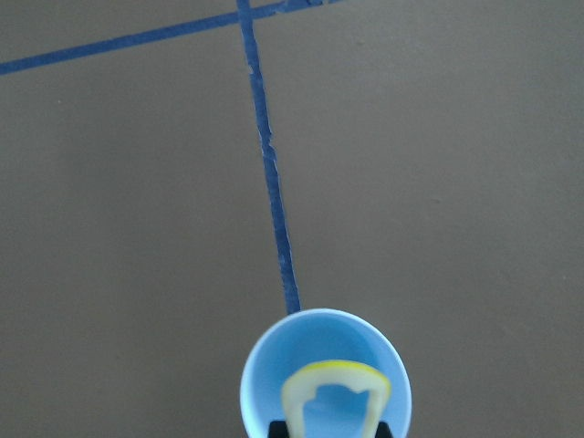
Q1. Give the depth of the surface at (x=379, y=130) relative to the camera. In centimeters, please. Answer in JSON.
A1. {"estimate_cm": 29}

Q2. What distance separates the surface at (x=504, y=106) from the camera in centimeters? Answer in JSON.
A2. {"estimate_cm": 29}

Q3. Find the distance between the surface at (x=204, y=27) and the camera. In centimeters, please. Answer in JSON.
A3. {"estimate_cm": 32}

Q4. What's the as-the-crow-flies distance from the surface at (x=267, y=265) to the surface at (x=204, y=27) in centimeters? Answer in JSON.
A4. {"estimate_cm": 19}

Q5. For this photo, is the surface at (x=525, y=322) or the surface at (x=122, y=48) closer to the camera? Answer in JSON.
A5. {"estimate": "surface at (x=525, y=322)"}

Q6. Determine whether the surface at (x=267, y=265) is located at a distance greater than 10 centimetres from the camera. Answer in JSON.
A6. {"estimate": true}

